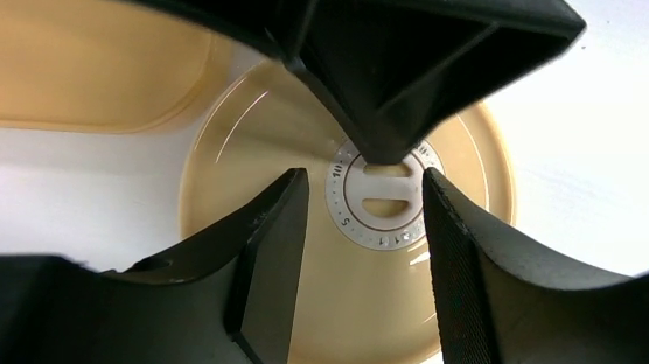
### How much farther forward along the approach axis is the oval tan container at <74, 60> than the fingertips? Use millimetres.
The oval tan container at <74, 60> is 45 mm ahead.

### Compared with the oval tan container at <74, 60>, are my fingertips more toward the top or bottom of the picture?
The fingertips are closer to the bottom edge than the oval tan container at <74, 60>.

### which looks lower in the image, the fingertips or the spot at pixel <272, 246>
In the image, the spot at pixel <272, 246> appears lower than the fingertips.

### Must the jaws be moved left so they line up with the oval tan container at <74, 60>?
Yes.

